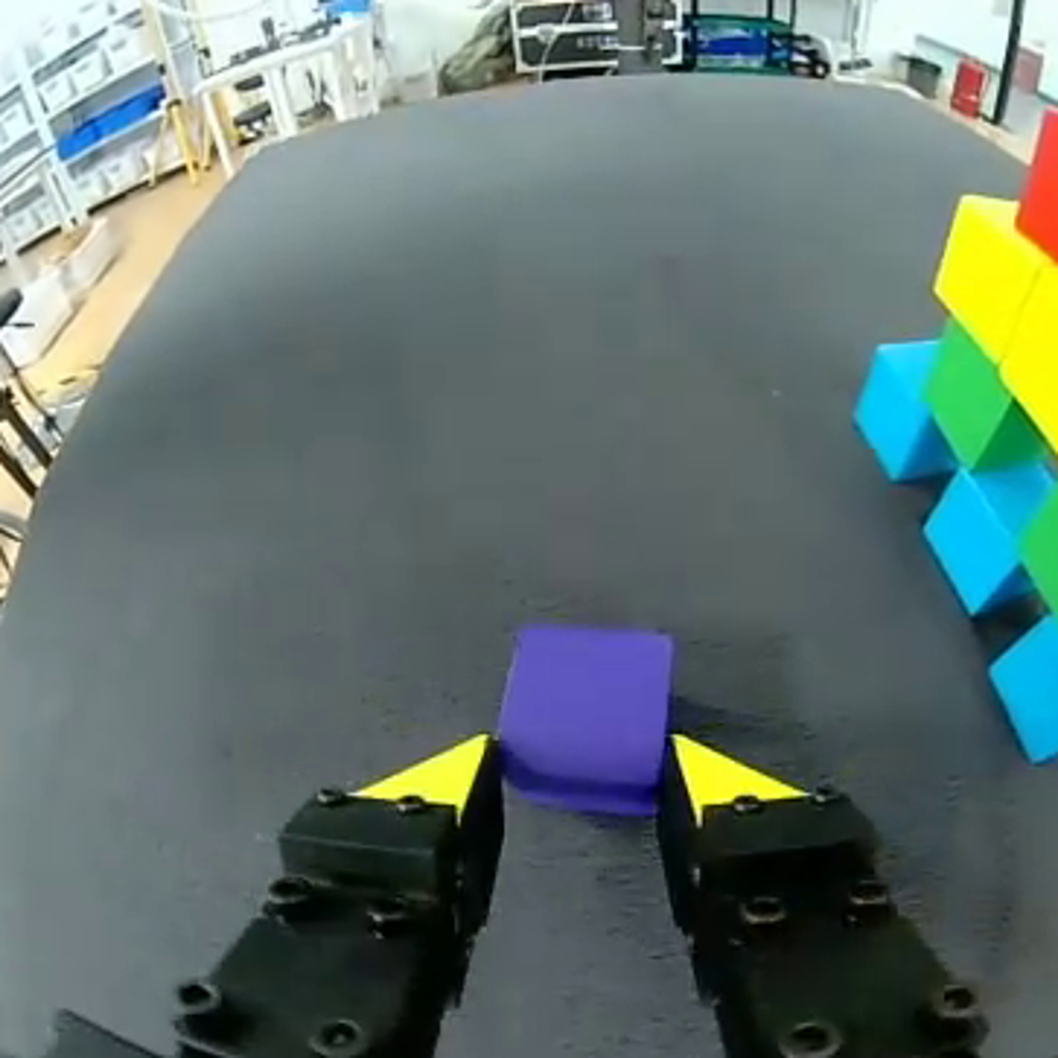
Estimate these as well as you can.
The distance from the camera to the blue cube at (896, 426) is 17 centimeters.
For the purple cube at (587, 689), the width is 3 centimeters.
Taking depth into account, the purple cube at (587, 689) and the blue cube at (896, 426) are 12 centimeters apart.
